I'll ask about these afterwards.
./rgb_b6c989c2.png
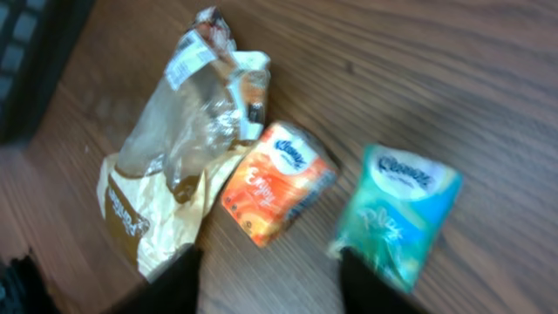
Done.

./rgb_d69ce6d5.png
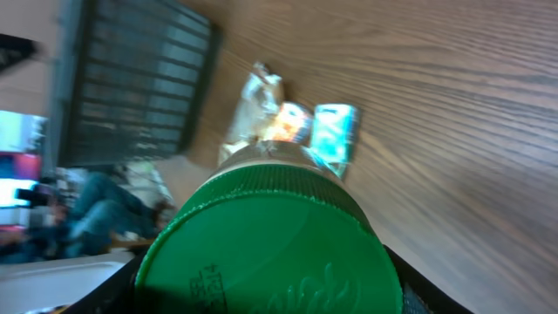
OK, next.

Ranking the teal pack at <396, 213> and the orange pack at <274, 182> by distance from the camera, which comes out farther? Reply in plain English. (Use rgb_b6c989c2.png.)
Between the teal pack at <396, 213> and the orange pack at <274, 182>, the more distant from the lens is the orange pack.
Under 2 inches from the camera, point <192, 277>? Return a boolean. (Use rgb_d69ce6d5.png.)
false
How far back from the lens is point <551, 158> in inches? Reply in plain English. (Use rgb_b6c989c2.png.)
Seen from the camera, point <551, 158> lies at a depth of 5.8 inches.
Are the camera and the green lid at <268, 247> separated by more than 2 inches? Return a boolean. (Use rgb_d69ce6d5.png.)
true
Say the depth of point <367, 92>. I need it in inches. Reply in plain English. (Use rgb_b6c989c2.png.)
By my estimate, point <367, 92> is 7.5 inches from the camera.
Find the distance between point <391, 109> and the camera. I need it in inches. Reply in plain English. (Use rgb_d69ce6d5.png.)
Relative to the camera, point <391, 109> sits at a depth of 13.3 inches.
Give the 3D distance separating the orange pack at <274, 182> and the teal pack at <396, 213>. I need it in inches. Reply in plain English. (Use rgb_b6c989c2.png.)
The real-world distance between the orange pack at <274, 182> and the teal pack at <396, 213> is approximately 3.0 inches.
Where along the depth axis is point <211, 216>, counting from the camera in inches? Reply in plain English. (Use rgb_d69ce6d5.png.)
The distance between the lens and point <211, 216> is 2.5 inches.
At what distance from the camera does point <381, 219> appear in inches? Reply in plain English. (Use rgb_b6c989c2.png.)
The camera is separated from point <381, 219> by 6.1 inches.
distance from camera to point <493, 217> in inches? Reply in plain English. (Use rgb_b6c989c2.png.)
Point <493, 217> is at a depth of 6.2 inches.
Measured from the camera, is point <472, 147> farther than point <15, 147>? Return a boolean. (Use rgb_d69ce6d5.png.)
false
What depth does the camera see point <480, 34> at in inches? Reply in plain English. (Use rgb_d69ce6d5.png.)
Along the camera's viewing axis, point <480, 34> is 10.9 inches out.
